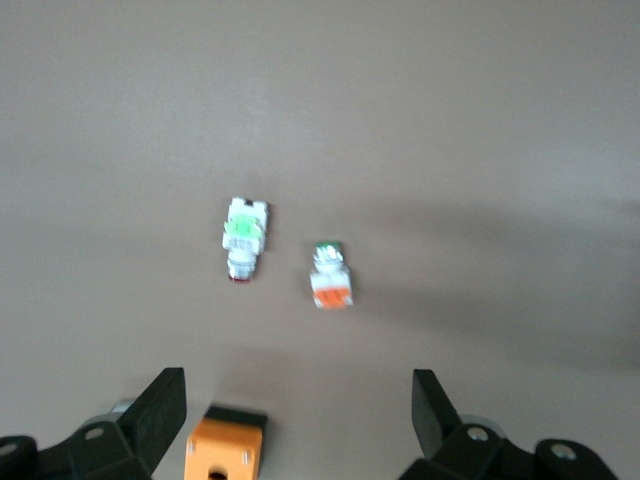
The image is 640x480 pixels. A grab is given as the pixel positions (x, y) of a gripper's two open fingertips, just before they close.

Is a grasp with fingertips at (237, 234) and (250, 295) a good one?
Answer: No

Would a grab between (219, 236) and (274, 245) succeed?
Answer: Yes

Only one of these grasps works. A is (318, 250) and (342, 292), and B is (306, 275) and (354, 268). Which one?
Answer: B

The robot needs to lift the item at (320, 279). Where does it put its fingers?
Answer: [[302, 275], [358, 269]]

